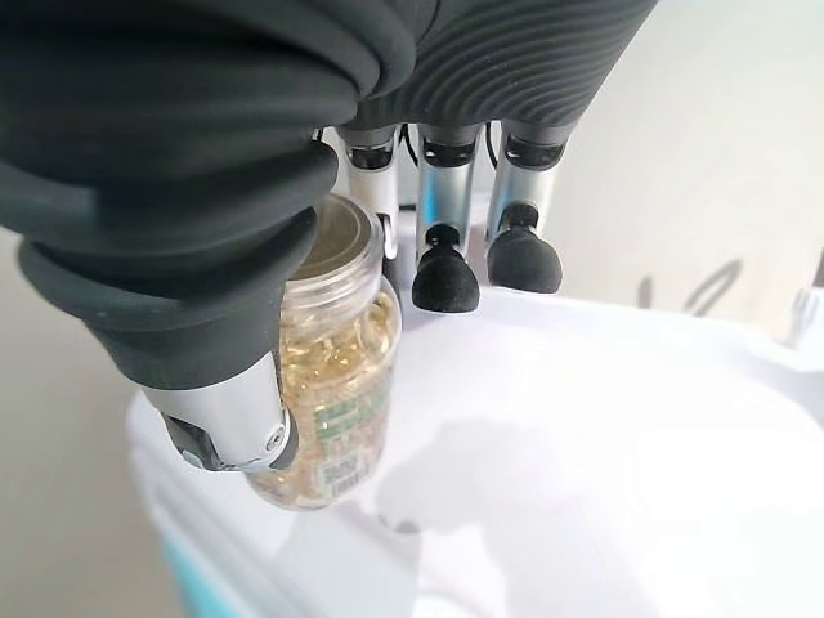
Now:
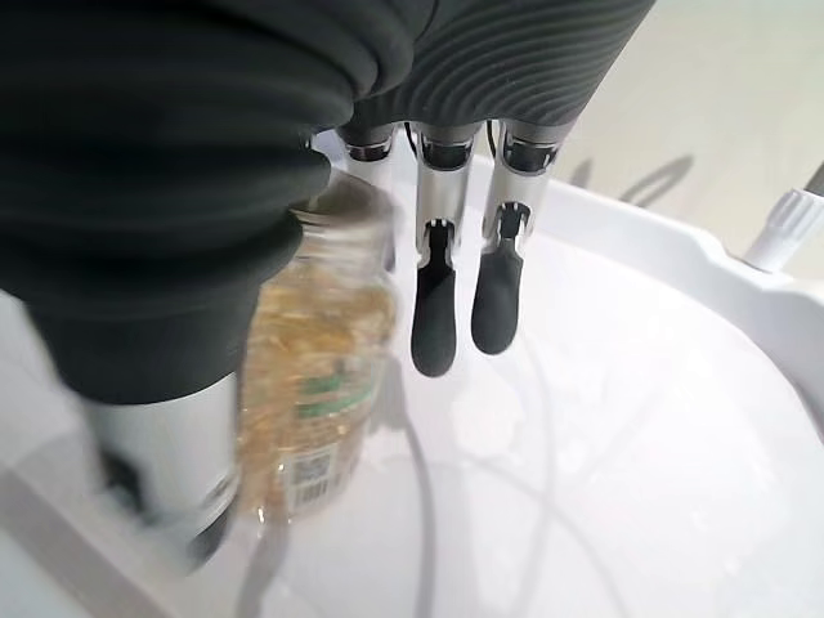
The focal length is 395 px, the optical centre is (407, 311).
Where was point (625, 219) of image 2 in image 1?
[673, 325]
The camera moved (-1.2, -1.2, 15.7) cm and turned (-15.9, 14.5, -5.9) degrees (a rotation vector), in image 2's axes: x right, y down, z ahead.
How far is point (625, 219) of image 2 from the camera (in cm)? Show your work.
In image 1: (673, 325)
Lens distortion: small
Corrected for the turn = (673, 325) rotated by (15.9, -14.5, 5.9) degrees = (553, 238)
Disparity in x = 553 - 625 = -72 px
Pixels from centre = 553 - 407 = 146 px
Depth = (focal length * move right - pixels from centre * move ahead) / disparity = (395 * (-1.2) - 146 * 15.7) / (-72) = (-474 - 2292.2) / (-72) = -2766.2 / (-72) = 38.4 cm
